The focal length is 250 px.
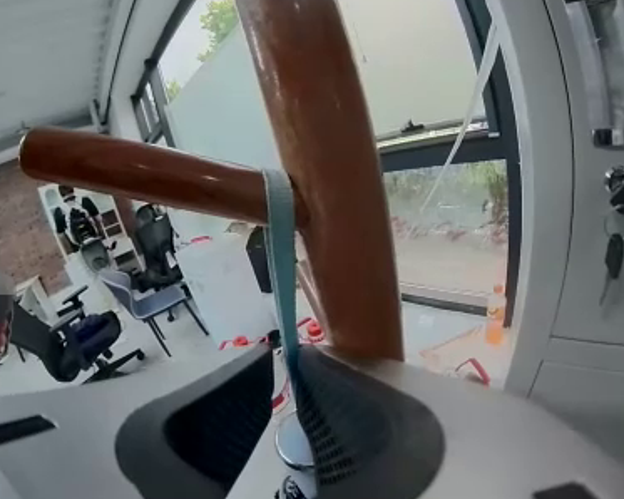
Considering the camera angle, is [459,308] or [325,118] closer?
[325,118]

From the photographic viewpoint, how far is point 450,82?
32.40 inches

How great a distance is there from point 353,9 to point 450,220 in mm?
1015

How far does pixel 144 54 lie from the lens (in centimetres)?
174.6

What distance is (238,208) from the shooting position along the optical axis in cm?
8.3

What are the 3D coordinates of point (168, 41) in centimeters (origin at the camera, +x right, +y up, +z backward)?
(-126.2, 186.0, -159.7)

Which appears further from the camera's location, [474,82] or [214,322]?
[214,322]

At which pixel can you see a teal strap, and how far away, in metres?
[278,240], 0.092 metres

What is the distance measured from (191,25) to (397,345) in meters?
2.39

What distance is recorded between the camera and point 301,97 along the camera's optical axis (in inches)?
2.46

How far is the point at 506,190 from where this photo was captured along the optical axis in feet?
2.66

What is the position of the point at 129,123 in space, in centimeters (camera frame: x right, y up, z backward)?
(-239.3, 163.7, -257.0)

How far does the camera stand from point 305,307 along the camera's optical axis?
144.0cm

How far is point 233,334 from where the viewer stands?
53.93 inches

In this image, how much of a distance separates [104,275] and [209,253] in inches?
40.12

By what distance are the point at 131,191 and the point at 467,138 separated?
95.1 centimetres

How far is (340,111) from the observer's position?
64mm

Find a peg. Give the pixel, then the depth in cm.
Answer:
[146,176], 6.9 cm

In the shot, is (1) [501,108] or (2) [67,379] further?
(2) [67,379]

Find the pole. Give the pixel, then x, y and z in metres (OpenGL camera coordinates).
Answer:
(306, 91), at (-0.001, 0.043, -0.062)
